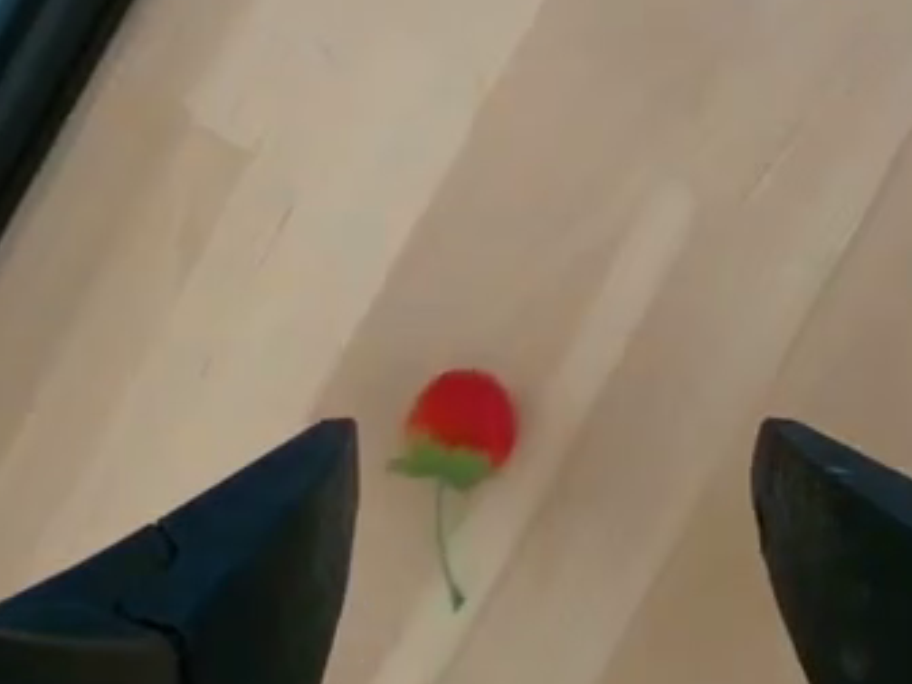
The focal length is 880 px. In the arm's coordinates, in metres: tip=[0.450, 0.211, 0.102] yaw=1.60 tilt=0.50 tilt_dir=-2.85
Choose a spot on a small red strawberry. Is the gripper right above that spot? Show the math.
Small red strawberry: pixel (462, 424)
Where the gripper would land: (584, 448)
Error right in the picture: about -0.028 m
Error up in the picture: about 0.006 m
Picture right, in the arm's axes = (cos(yaw), sin(yaw)) = (cos(1.60), sin(1.60)) = (-0.029, 1.000)
Picture up, in the arm's axes = (-sin(yaw), cos(yaw)) = (-1.000, -0.029)
Move = error right * picture right + error up * picture up = -0.028 * (-0.029, 1.000) + 0.006 * (-1.000, -0.029) = (-0.005, -0.028) m
Goal = tip + move = (0.450, 0.211) + (-0.005, -0.028) = (0.445, 0.183) m
Distance to move = sqrt((-0.005)^2 + (-0.028)^2) = 0.028 m
Lined up (within 0.02 m)? 0.028 >= 0.02, so no
